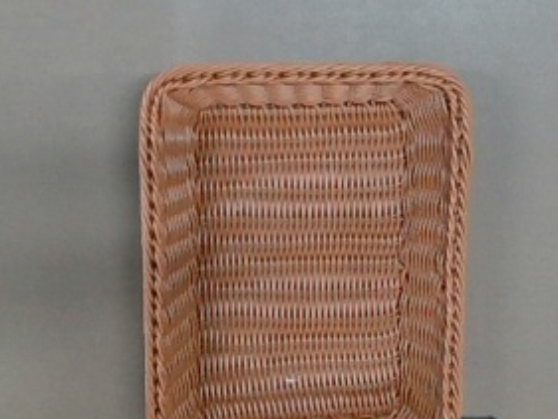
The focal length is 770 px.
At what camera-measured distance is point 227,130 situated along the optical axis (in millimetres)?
615

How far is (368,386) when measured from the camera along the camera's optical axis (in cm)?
66.7

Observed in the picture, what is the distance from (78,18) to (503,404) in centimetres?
47.8

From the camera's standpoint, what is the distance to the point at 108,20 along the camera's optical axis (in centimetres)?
59.8

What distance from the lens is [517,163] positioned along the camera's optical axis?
0.627 meters

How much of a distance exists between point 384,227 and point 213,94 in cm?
17.8

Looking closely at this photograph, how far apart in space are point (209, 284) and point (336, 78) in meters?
0.204

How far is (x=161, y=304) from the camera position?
1.964ft

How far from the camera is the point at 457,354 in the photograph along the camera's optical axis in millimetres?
600

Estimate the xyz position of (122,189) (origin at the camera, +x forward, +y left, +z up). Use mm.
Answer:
(626, 127, 17)

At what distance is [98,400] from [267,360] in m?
0.146

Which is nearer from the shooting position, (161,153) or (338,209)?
(161,153)

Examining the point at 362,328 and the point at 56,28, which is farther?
the point at 362,328

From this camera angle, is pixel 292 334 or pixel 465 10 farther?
pixel 292 334

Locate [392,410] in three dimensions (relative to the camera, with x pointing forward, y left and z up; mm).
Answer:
(674, -97, -172)

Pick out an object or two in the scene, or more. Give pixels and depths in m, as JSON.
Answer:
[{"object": "basket", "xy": [306, 271], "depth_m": 0.643}]

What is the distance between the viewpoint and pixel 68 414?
66.4 cm

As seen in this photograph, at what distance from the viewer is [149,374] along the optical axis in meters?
0.603
